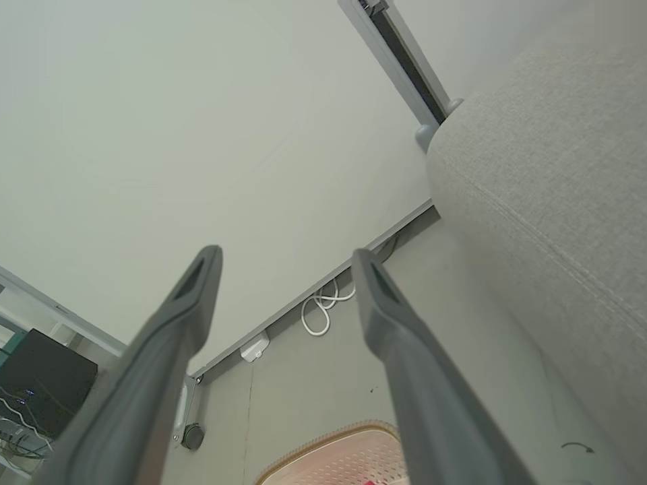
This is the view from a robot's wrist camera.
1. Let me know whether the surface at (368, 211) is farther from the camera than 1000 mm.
no
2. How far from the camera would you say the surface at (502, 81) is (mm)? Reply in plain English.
Approximately 397 mm.
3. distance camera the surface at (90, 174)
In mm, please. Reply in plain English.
I'd estimate 639 mm.
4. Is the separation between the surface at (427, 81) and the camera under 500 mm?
no
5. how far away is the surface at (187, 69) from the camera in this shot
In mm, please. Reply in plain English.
That's 580 mm.
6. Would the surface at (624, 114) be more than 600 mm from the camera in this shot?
no
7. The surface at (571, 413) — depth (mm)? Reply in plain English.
444 mm or so.
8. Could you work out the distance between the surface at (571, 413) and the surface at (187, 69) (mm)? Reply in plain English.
The distance is about 805 mm.
